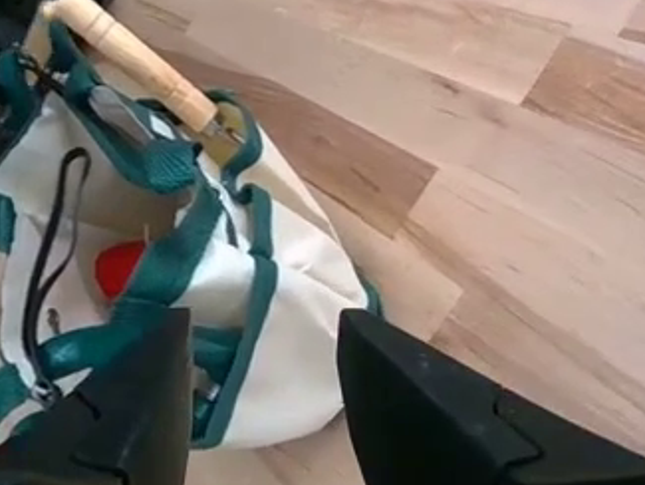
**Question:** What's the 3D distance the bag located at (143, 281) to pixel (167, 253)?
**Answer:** 1.3 cm

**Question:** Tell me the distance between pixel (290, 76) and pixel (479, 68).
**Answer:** 13.2 cm

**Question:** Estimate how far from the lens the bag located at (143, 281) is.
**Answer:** 22.9 cm

